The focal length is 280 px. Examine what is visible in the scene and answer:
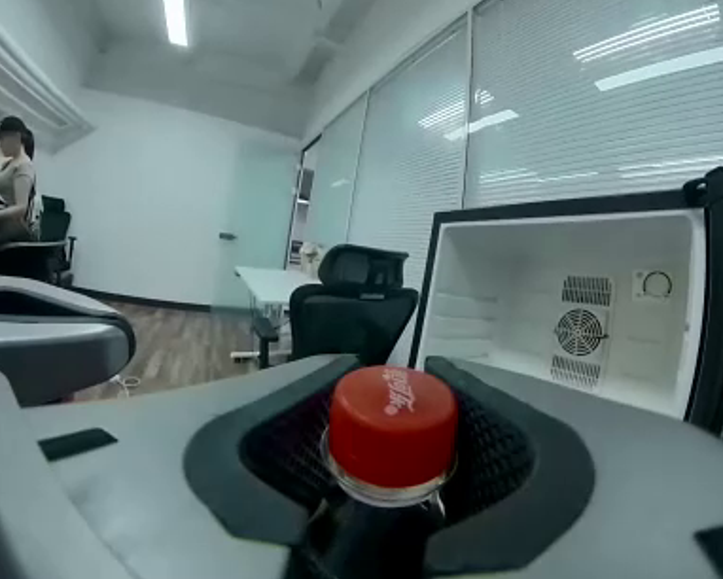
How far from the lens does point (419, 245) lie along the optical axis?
1.299 metres

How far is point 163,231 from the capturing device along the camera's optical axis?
3211 mm

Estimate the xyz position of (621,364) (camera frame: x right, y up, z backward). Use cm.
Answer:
(41.2, -14.8, -36.7)

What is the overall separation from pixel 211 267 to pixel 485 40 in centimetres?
376.5

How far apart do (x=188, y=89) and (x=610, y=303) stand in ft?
14.636

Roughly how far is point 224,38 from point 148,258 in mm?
2851

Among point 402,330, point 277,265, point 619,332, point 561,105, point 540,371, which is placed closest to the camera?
point 619,332

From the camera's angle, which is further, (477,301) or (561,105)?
(561,105)

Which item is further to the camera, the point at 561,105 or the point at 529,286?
the point at 561,105

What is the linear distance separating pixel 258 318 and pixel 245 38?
3.354m

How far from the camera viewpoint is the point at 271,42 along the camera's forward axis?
2.540 metres

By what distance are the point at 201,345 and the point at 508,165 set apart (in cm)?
294.1

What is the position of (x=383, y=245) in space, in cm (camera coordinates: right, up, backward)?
(12.1, 24.7, -159.5)

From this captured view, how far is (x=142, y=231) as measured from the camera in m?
3.102

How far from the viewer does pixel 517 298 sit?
1.802ft

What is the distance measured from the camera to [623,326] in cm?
36.6

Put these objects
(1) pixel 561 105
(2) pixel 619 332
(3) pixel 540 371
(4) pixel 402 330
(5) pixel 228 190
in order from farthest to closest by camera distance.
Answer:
(5) pixel 228 190
(4) pixel 402 330
(1) pixel 561 105
(3) pixel 540 371
(2) pixel 619 332

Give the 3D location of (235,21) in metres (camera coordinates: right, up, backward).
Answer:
(-1.521, 2.813, -2.171)

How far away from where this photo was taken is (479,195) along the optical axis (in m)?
0.962

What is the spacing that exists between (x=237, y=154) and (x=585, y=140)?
12.629ft

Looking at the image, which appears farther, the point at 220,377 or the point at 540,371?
the point at 220,377

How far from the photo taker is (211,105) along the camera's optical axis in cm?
304.7

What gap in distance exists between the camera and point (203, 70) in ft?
9.382
